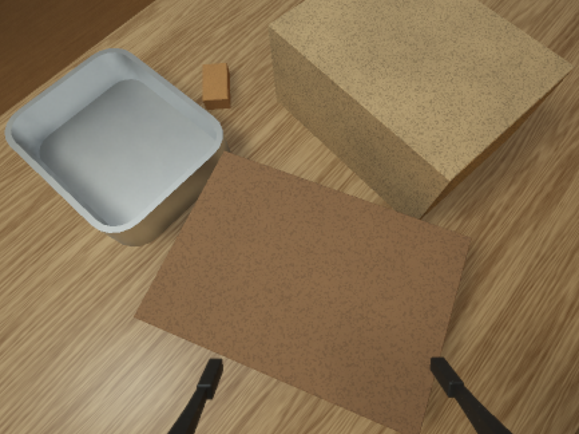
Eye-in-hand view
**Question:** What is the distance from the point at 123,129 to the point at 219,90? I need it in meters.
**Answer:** 0.12

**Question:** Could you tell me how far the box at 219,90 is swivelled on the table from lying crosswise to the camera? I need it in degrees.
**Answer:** 86

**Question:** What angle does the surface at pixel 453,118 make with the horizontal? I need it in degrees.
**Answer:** 0

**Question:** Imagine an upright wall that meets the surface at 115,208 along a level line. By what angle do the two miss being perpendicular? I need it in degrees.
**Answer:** 0

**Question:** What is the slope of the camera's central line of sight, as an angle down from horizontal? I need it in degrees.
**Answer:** 66

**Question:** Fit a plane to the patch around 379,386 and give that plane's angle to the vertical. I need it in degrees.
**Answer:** 90

